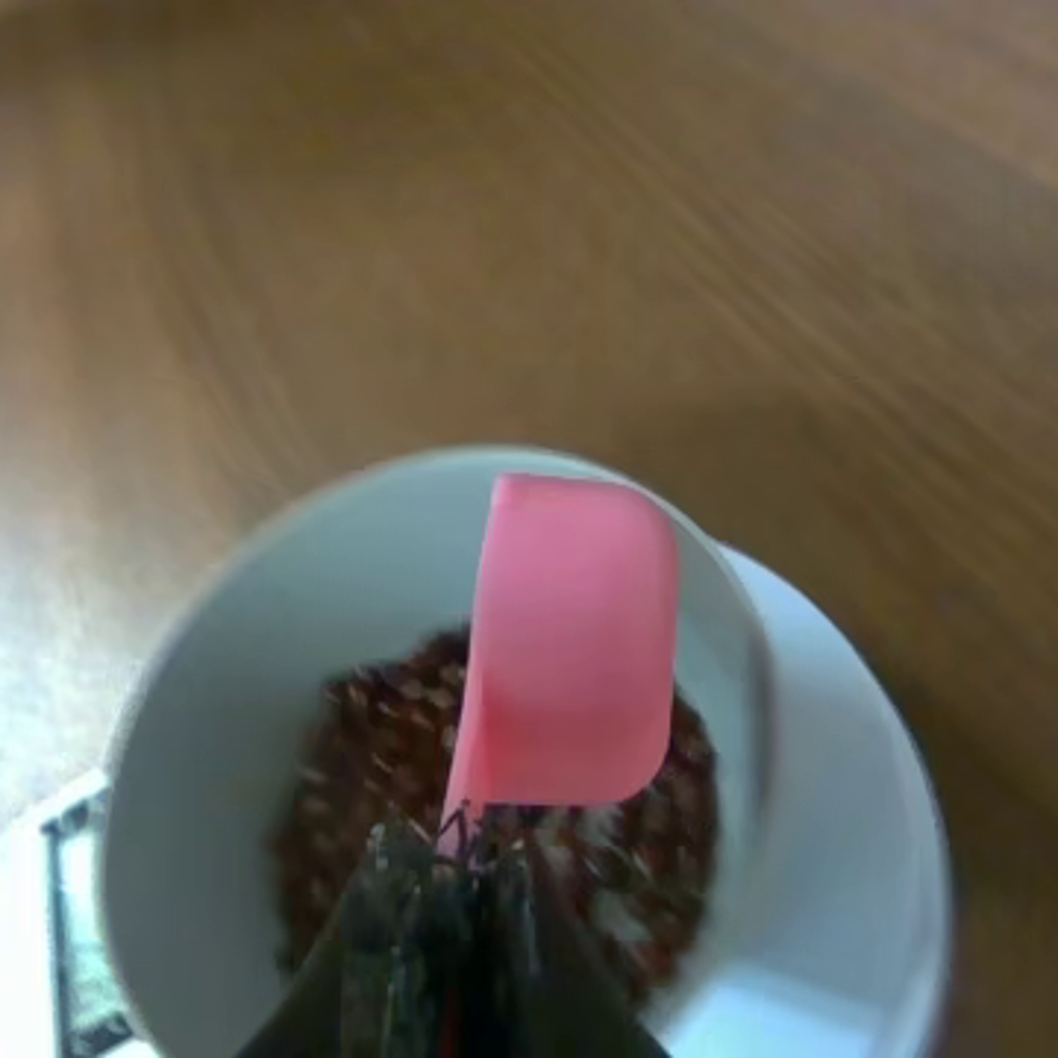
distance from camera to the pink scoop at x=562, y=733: 0.10 m
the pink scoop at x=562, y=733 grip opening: 0.02 m
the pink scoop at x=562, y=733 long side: 0.04 m
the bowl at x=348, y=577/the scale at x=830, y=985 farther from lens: the bowl
